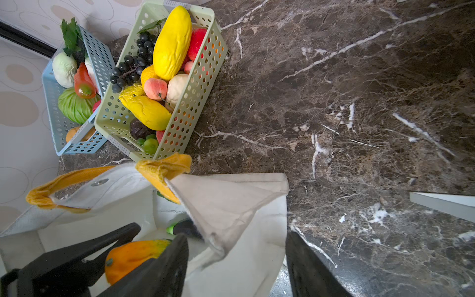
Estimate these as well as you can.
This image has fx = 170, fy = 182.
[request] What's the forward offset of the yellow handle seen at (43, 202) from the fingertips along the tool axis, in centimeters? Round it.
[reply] 7 centimeters
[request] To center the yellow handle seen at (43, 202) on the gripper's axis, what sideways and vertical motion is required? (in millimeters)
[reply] left by 194 millimeters and down by 35 millimeters
